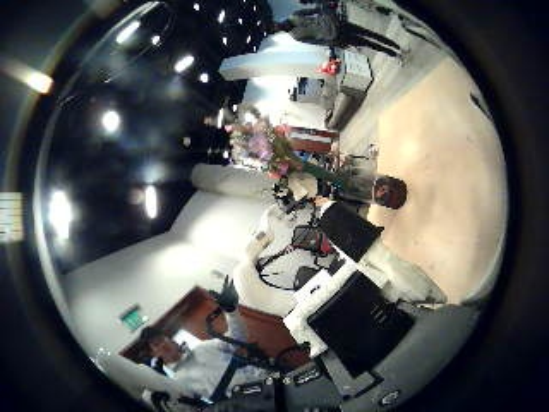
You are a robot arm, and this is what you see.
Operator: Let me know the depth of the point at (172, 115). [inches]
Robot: Estimated at 81 inches.
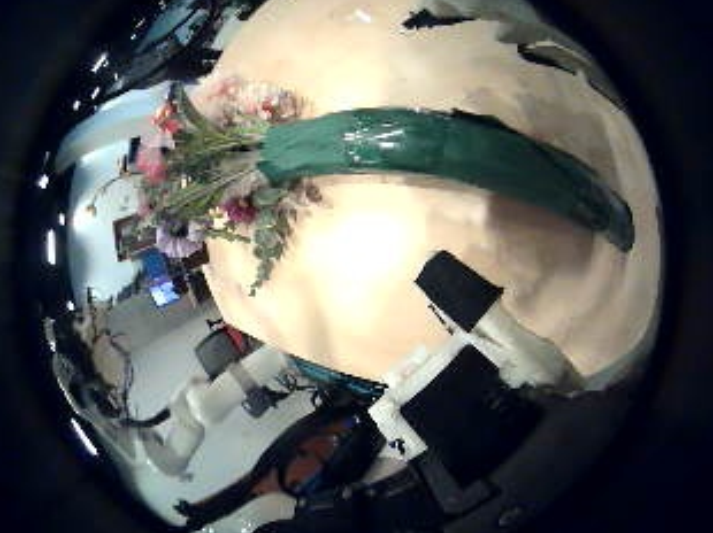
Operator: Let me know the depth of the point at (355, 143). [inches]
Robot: Estimated at 3 inches.
